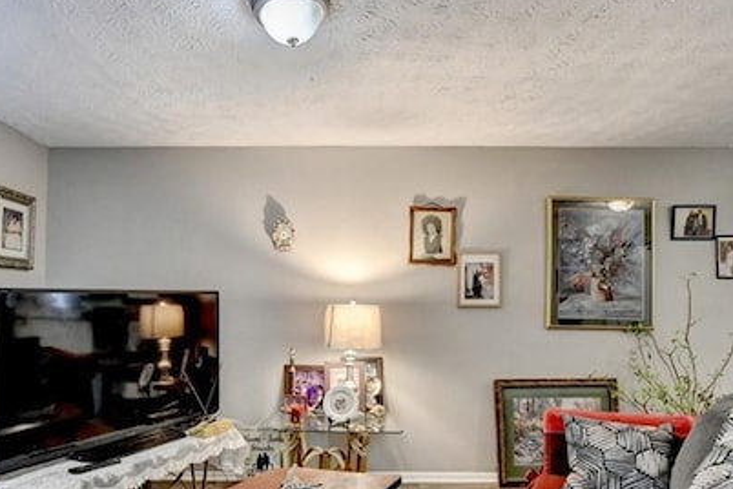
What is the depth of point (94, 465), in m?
2.652
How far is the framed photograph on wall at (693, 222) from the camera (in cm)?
393.8
